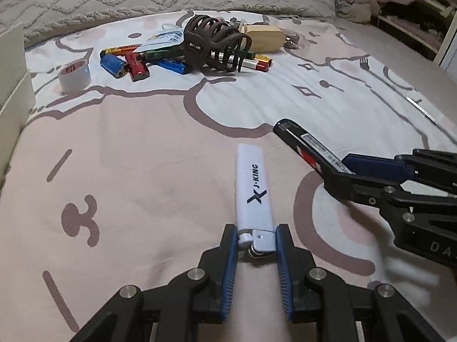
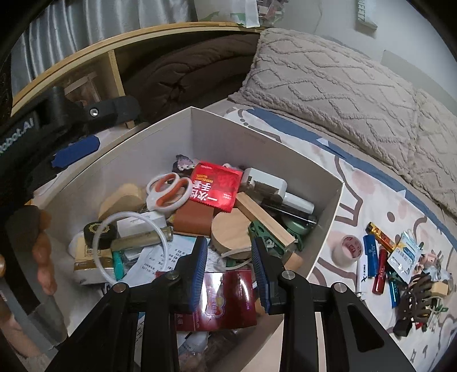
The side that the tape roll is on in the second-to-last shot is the left.
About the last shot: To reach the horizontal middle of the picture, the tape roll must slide left.
